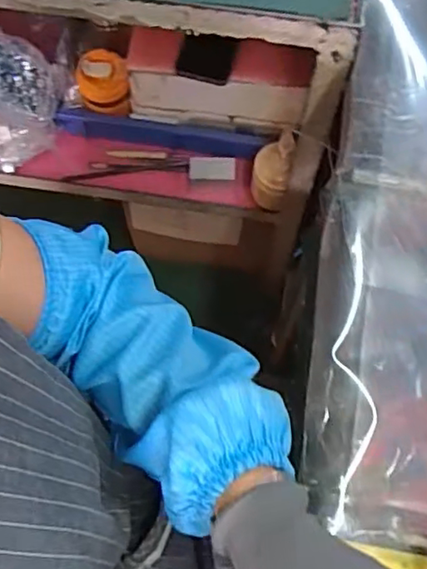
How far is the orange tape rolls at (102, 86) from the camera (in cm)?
93.9
